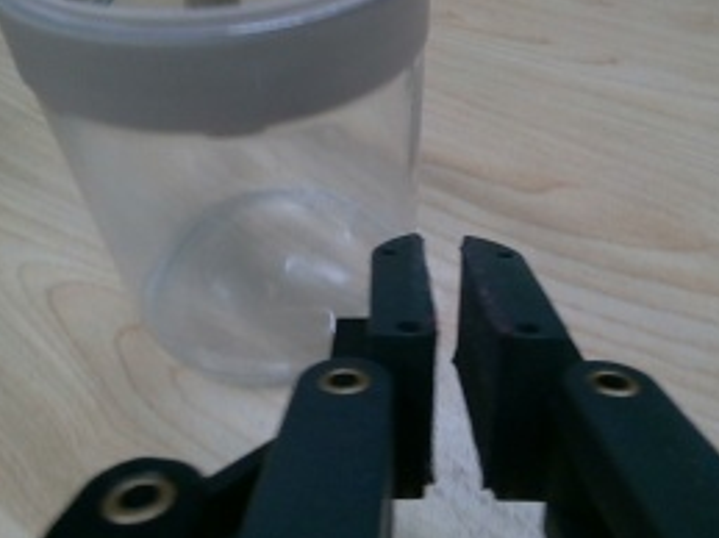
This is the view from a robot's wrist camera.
Would point 545,76 be farther from the viewpoint than point 270,356? Answer in JSON.
Answer:
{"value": true}
Would point 642,48 be farther from the viewpoint than point 698,525? Answer in JSON.
Answer:
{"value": true}
Would point 9,497 be farther from the viewpoint than point 512,37? Answer in JSON.
Answer:
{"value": false}
Give me the depth of point 462,431. Report lengths in metres. Answer in JSON.
Answer:
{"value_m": 0.142}
